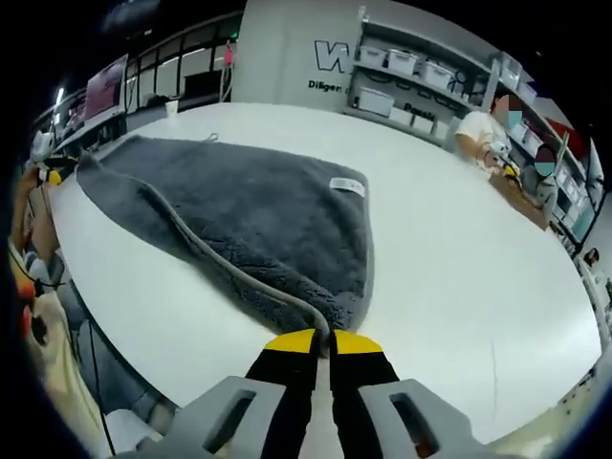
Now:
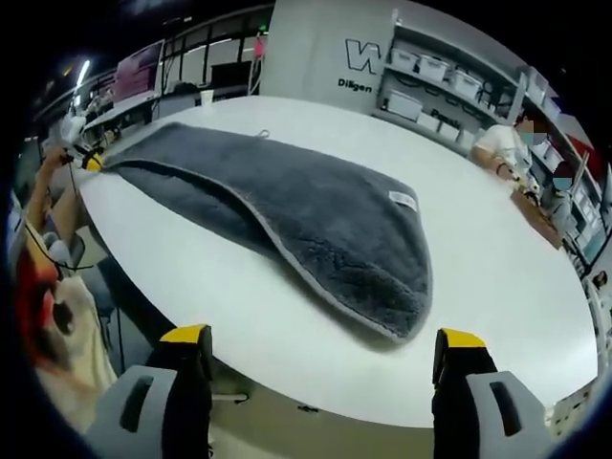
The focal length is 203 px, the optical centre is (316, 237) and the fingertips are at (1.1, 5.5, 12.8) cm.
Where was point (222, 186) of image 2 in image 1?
[153, 190]
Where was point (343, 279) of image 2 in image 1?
[238, 282]
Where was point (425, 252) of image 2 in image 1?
[365, 242]
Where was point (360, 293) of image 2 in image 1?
[258, 296]
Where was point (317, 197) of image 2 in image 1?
[245, 192]
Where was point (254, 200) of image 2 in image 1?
[178, 201]
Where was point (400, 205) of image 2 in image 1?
[341, 191]
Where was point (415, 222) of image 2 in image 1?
[358, 208]
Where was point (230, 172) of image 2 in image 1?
[168, 177]
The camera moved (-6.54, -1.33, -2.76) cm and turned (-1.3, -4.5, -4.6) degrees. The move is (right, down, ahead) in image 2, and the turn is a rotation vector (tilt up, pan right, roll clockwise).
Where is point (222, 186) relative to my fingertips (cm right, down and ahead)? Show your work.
Same point in image 1: (153, 190)
Lens distortion: too large to triangulate
Depth ≈ 23.2 cm
Right of the camera ≈ -11.9 cm
Down from the camera ≈ -6.5 cm
Offset = (right, down, depth) − fingertips = (-11.9, -6.5, 23.2) − (1.1, 5.5, 12.8) = (-13.0, -12.0, 10.4) cm
Between the fingers? no
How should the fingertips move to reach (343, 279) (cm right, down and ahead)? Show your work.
Same point in image 1: (238, 282)
Lens distortion: small
With the camera's turn undone = (238, 282) rotated by (1.3, 4.5, 4.6) degrees = (253, 270)
Disparity in x = 253 − 343 = -90 px
Pixels from centre = 253 − 316 = -63 px
Depth = (focal length × move right − pixels from centre × move ahead) ÷ disparity = (203 × (-6.54) − (-63) × (-2.76)) ÷ (-90) = (-1327.62 − 173.88) ÷ (-90) = -1501.5 ÷ (-90) = 16.7 cm
Right of the camera = (x − centre x) × depth ÷ focal length = (343 − 316) × 16.7 ÷ 203 = 2.2 cm
Down from the camera = (y − centre y) × depth ÷ focal length = (279 − 237) × 16.7 ÷ 203 = 3.5 cm
Offset = (right, down, depth) − fingertips = (2.2, 3.5, 16.7) − (1.1, 5.5, 12.8) = (1.1, -2.0, 3.9) cm
Between the fingers? no
